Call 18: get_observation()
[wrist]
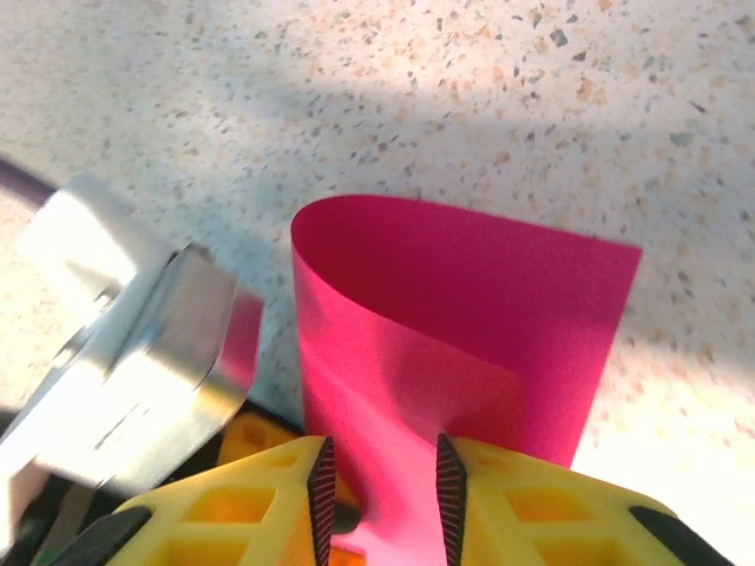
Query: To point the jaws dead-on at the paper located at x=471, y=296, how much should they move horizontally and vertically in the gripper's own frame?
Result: right: 0.025m; up: 0.010m
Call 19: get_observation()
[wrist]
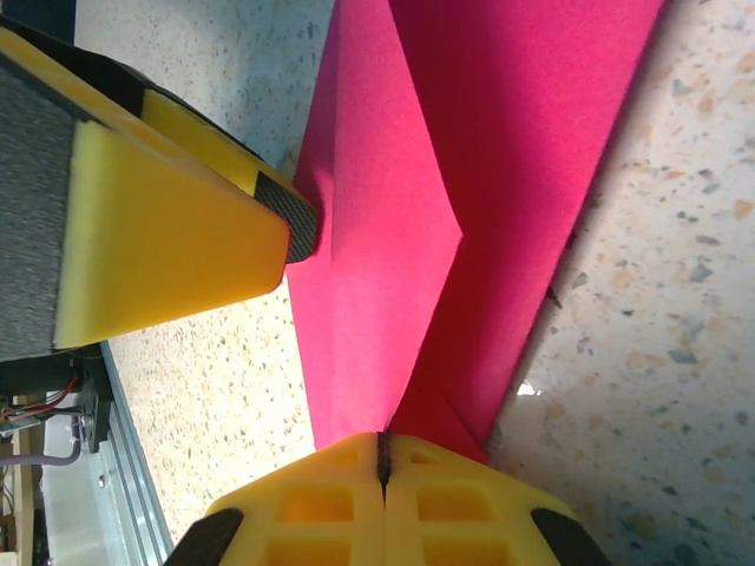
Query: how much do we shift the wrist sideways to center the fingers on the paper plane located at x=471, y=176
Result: right: 0.014m
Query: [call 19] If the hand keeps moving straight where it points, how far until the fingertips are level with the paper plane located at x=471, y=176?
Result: approx. 0.009m
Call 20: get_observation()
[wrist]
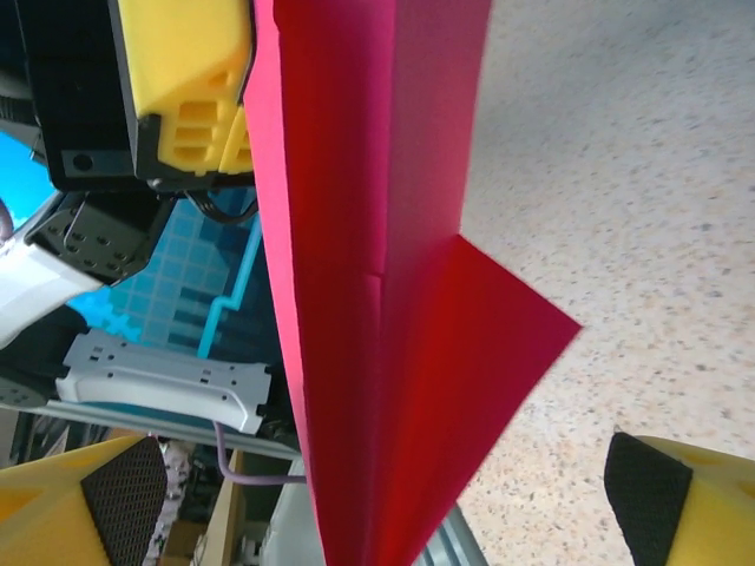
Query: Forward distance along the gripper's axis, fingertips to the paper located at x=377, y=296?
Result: approx. 0.007m
